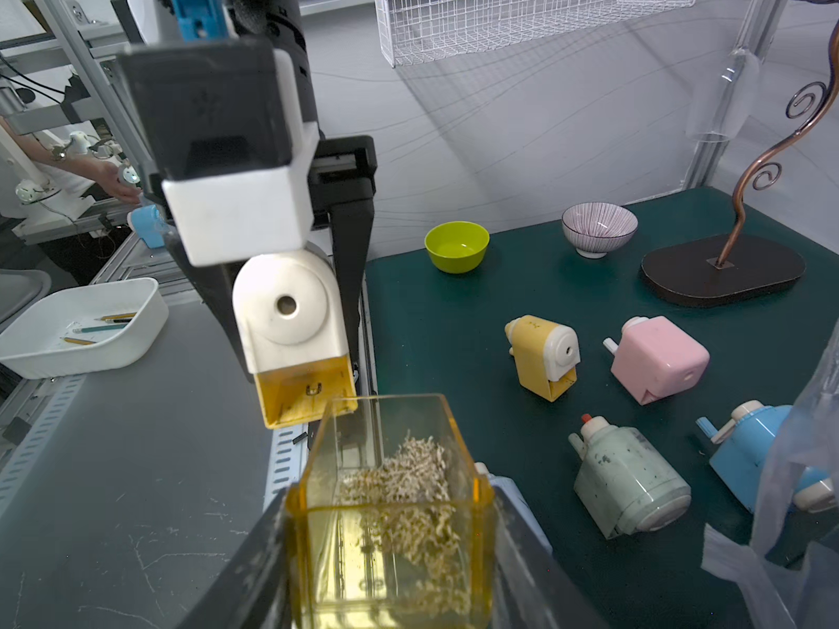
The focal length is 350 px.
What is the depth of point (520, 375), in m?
0.452
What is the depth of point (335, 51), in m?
0.536
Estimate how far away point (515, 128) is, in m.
0.623
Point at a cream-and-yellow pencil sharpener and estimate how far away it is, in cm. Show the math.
Location: (543, 342)
Edge pixels: (537, 317), (555, 399)
Size in pixels = sqrt((555 - 537)**2 + (399 - 317)**2) = 84 px
Real size ~ 9.7 cm
Distance = focal length * real size / size in pixels = 350 * 9.7 / 84 = 40.4 cm
